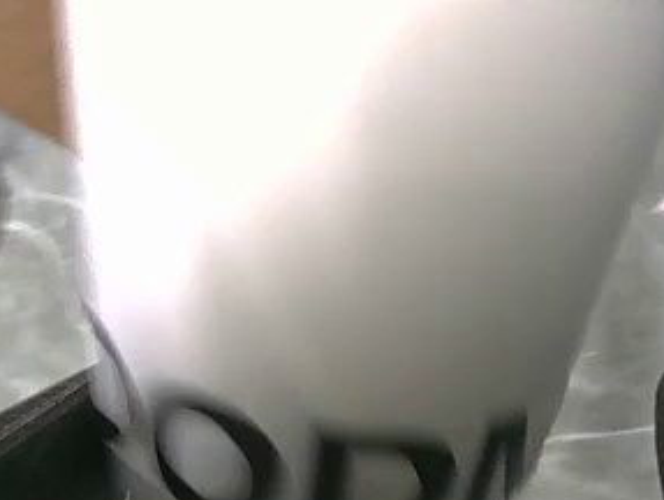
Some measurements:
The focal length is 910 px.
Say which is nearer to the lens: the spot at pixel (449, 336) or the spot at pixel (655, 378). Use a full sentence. In this photo, of the spot at pixel (449, 336) and the spot at pixel (655, 378), the one closer to the camera is the spot at pixel (449, 336).
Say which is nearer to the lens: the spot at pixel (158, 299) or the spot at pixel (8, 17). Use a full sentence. In this photo, of the spot at pixel (158, 299) and the spot at pixel (8, 17), the one closer to the camera is the spot at pixel (158, 299).
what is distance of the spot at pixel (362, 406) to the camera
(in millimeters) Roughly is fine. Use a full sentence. Relative to the camera, the spot at pixel (362, 406) sits at a depth of 105 mm.
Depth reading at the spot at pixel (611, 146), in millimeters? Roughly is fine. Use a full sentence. From the viewpoint of this photo, the spot at pixel (611, 146) is 93 mm away.
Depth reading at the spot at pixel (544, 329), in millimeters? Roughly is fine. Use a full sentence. Seen from the camera, the spot at pixel (544, 329) lies at a depth of 104 mm.
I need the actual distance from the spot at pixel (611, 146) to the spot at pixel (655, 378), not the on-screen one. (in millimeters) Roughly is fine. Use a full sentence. In the real scene, the spot at pixel (611, 146) and the spot at pixel (655, 378) are separated by 271 mm, point to point.
